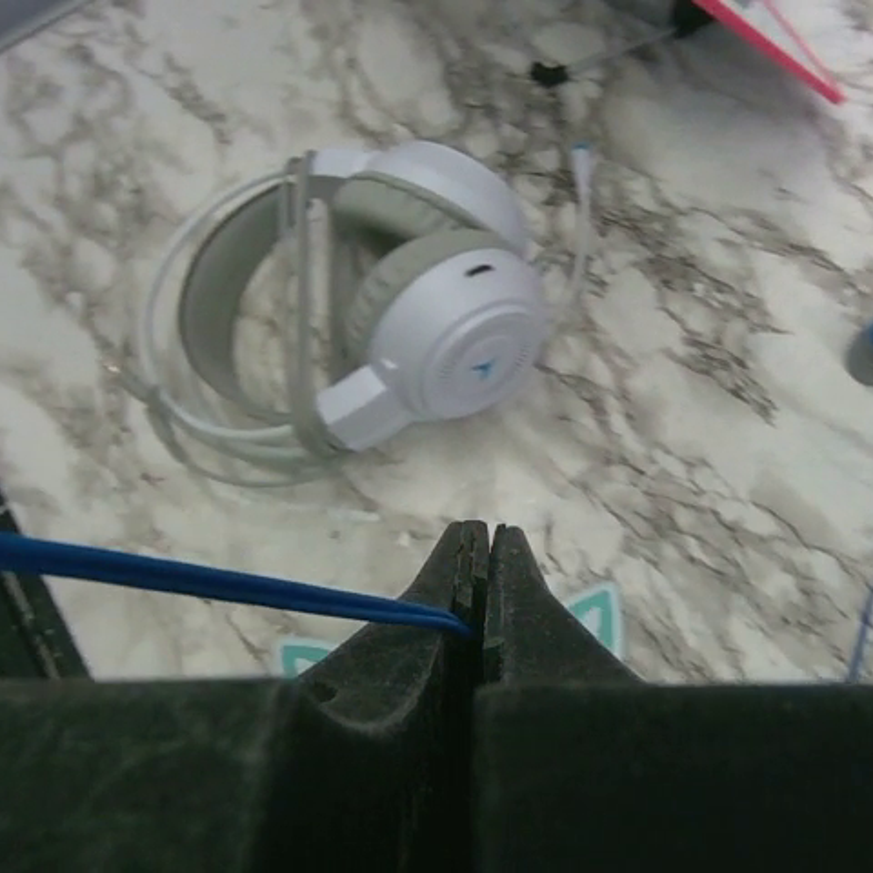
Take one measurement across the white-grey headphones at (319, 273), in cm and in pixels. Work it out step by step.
Actual size ≈ 16.0 cm
Edges: (280, 173), (383, 439)
Size in pixels = sqrt((383 - 280)^2 + (439 - 173)^2) = 285 px
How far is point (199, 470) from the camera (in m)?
0.450
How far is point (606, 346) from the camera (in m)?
0.457
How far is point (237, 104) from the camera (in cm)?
53.8
